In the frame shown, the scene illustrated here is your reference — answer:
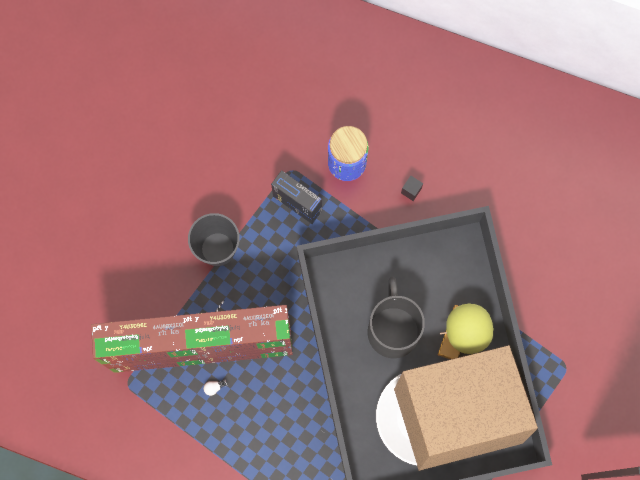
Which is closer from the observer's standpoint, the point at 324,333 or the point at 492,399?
the point at 492,399

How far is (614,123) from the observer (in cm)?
210.7

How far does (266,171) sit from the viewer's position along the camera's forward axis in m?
2.092

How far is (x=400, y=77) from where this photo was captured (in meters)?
2.123

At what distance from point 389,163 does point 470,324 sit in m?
0.311

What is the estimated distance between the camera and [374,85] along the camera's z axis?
6.957 feet

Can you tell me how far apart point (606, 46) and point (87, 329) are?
908 millimetres

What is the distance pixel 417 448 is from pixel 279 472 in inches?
8.90

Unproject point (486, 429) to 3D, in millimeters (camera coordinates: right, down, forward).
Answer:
(238, 271, 1875)

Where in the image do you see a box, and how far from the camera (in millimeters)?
[296, 197], 1996 millimeters

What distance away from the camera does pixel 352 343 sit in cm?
203.3

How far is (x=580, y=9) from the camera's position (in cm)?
189.3

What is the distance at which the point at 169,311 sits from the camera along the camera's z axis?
204.7 centimetres

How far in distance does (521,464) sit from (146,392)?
58.5 cm

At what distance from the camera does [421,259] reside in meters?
2.059

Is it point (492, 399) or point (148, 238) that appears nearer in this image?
point (492, 399)

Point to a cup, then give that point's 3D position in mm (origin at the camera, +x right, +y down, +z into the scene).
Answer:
(213,239), at (-168, -1, 2065)

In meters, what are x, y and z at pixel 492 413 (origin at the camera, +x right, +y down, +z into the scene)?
(0.248, 0.250, 1.885)
